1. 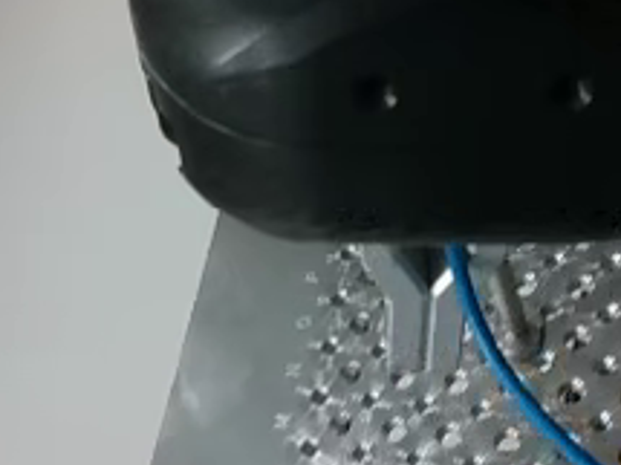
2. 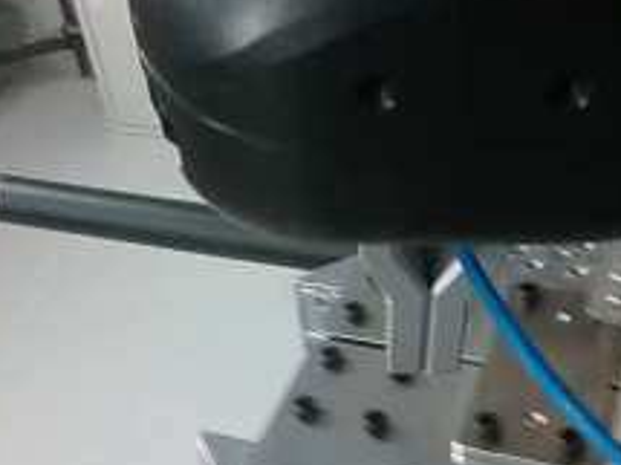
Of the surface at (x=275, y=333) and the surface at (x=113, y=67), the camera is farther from the surface at (x=113, y=67).
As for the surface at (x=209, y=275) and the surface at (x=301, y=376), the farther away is the surface at (x=209, y=275).
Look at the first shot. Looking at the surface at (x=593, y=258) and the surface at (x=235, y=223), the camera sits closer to the surface at (x=593, y=258).
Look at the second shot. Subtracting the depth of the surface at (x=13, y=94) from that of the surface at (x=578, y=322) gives -180.5 cm.
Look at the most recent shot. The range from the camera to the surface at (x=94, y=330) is 147.7 cm.
